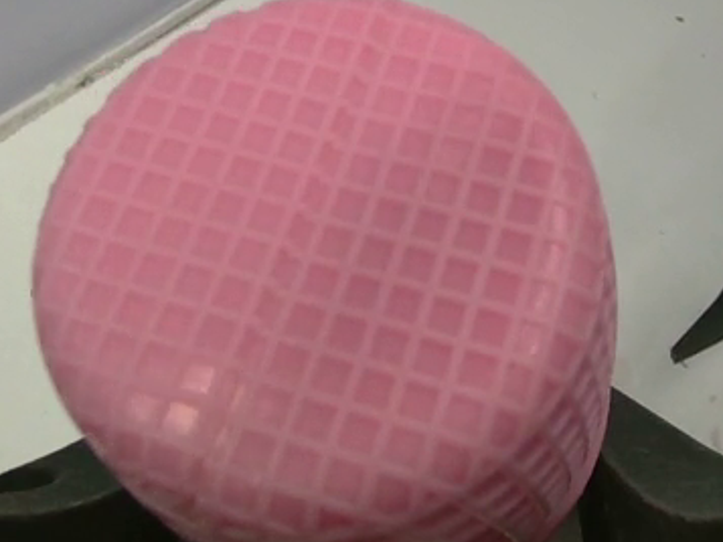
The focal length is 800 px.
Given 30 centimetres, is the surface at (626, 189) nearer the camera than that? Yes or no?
no
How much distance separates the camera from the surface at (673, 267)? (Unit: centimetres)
Roughly 62.0 centimetres from the viewpoint.
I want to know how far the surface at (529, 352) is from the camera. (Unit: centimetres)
Close to 6.2 centimetres.
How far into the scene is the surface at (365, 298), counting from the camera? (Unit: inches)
Looks like 2.5 inches.
